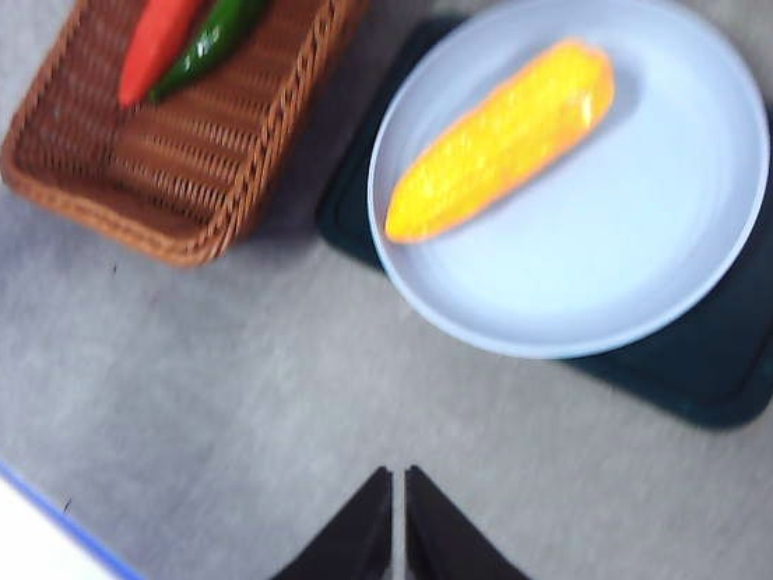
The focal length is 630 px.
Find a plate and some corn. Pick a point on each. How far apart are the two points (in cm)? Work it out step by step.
Plate: pixel (584, 262), depth: about 33.6 cm
Corn: pixel (547, 105), depth: about 31.1 cm
Gap across the image: about 7.9 cm
Depth gap = 33.6 - 31.1 = 2.5 cm
Straight-line distance = sqrt(gap across the image^2 + depth gap^2) = sqrt(7.9^2 + 2.5^2) = 8.3 cm
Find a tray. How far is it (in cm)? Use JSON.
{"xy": [712, 366], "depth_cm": 30.8}
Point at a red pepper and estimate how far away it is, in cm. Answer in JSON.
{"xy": [162, 28], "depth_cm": 41.8}
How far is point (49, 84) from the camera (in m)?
0.409
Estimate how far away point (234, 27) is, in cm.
40.8
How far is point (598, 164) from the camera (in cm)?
34.4
